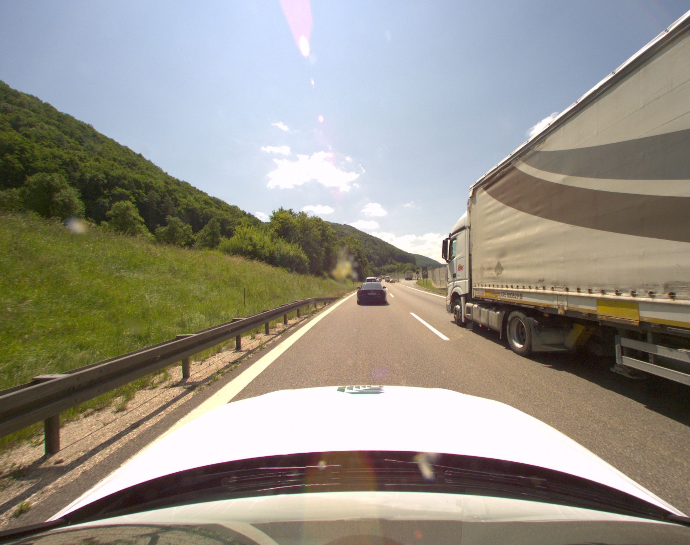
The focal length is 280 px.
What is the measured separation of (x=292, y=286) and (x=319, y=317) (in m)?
13.5

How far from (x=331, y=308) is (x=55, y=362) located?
11.7m

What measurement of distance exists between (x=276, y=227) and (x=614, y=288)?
51587mm

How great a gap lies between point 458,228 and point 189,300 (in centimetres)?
1006

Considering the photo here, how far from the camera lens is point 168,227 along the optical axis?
77643 mm

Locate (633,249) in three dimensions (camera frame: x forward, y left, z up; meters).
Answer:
(3.15, -3.33, 0.25)

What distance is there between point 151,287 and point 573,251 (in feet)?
39.5

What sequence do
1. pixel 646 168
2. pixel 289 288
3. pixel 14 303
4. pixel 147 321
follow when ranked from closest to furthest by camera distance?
1. pixel 646 168
2. pixel 14 303
3. pixel 147 321
4. pixel 289 288

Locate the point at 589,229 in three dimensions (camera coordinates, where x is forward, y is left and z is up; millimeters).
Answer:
(3758, -3342, 583)

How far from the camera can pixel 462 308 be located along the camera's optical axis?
8772 millimetres

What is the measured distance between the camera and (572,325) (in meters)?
4.58

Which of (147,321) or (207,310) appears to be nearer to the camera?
(147,321)

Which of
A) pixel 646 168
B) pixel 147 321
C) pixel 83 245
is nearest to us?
pixel 646 168

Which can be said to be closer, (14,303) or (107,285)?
(14,303)

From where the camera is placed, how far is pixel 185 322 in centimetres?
902

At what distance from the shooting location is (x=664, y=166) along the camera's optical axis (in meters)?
2.82

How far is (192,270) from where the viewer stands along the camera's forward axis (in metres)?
14.1

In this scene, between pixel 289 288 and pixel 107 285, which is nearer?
pixel 107 285

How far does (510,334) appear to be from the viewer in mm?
5901

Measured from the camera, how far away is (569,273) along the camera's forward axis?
163 inches

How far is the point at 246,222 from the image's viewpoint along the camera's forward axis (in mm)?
41181

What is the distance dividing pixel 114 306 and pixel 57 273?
146cm

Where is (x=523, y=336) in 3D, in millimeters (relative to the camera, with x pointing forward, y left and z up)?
(5489, -3549, -1255)
